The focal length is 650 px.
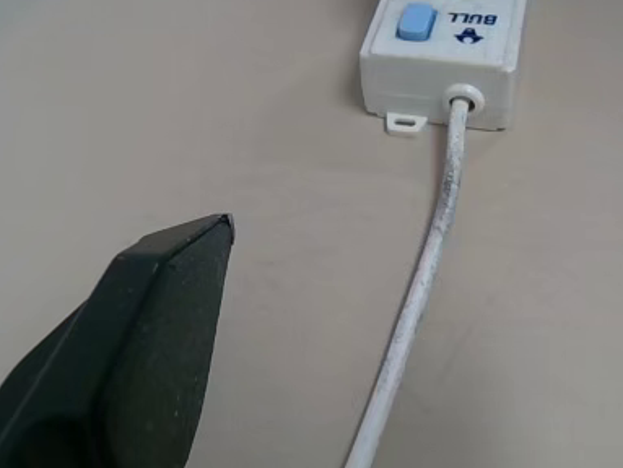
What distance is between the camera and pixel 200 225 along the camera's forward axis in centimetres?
9.5

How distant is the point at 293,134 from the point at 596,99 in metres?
0.117

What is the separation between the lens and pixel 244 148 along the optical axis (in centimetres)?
24.7

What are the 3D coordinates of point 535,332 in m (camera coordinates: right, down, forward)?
(0.067, 0.030, 0.189)

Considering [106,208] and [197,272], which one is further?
[106,208]

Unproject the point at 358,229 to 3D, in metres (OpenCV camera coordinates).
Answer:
(0.016, -0.002, 0.219)

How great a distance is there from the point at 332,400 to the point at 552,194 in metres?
0.101

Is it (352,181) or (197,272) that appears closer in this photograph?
(197,272)

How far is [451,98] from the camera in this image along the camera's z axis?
0.225 m

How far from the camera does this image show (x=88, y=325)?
0.233ft

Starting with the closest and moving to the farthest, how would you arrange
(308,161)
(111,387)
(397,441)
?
(111,387)
(397,441)
(308,161)

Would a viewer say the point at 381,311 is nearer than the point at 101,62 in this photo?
Yes

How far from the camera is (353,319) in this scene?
20.1cm

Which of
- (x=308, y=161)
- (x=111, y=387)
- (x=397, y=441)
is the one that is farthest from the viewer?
(x=308, y=161)

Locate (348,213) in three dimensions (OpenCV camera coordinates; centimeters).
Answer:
(1.3, -0.7, 22.3)

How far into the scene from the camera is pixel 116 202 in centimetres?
24.3

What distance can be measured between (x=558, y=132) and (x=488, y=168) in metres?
0.032

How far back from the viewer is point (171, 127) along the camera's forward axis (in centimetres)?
25.8

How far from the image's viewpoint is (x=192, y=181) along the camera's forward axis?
0.242 metres

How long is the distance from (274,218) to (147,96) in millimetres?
86

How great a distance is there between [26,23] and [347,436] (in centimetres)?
24.5

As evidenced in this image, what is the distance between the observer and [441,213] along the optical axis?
21.3cm

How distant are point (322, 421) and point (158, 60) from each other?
0.570 feet
